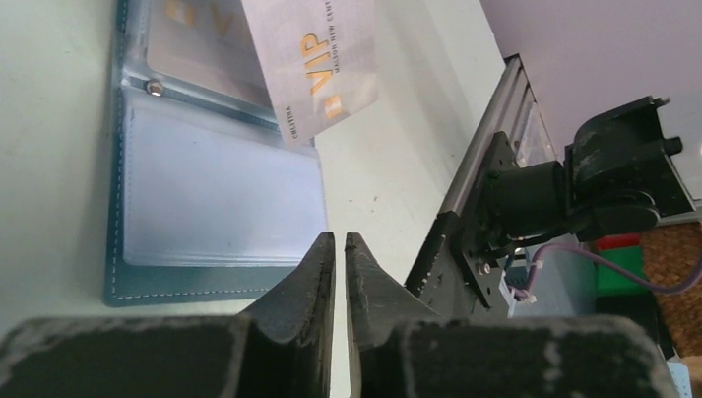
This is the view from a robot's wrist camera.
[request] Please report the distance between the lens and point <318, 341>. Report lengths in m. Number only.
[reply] 0.070
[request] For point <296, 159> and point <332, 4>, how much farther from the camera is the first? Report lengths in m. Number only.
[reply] 0.042
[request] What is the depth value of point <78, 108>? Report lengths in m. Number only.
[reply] 0.139
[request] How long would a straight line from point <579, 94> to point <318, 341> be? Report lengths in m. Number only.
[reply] 0.663
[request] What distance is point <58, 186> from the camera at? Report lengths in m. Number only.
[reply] 0.131
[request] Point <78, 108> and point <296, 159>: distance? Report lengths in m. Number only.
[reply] 0.091
